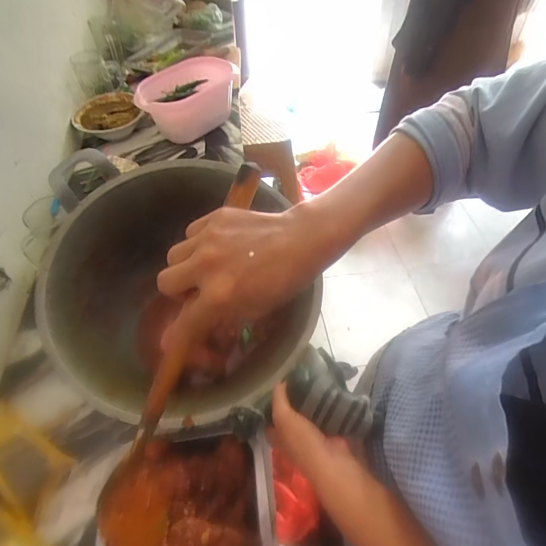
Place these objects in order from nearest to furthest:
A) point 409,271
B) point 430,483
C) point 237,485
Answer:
point 430,483
point 237,485
point 409,271

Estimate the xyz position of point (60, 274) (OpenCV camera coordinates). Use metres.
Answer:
(-0.289, 0.002, 0.516)

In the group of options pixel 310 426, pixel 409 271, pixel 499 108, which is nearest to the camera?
pixel 499 108

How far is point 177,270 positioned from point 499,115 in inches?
10.70

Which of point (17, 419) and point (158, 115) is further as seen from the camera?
point (158, 115)

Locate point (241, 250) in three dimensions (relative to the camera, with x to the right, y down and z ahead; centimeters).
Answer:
(-2.2, -1.6, 26.8)

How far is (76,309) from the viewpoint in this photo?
1.667 feet

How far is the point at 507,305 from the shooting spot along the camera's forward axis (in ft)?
0.770

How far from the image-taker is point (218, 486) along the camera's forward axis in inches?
16.85

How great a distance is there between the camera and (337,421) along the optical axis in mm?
381

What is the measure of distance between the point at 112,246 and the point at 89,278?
0.059m

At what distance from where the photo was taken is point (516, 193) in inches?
12.75

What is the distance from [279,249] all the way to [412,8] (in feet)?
1.819

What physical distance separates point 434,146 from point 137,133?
0.781 meters

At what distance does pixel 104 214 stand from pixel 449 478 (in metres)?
0.524

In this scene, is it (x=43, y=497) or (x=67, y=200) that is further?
(x=67, y=200)

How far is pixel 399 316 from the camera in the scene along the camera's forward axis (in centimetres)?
157.9

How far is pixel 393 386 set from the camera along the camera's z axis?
0.394 m

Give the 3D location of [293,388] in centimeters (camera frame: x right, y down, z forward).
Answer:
(2.1, 12.1, 40.0)

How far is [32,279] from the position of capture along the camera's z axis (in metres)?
0.627

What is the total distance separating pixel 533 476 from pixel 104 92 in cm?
108.1

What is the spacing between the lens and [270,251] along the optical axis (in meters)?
0.273

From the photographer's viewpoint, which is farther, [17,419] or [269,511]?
[17,419]
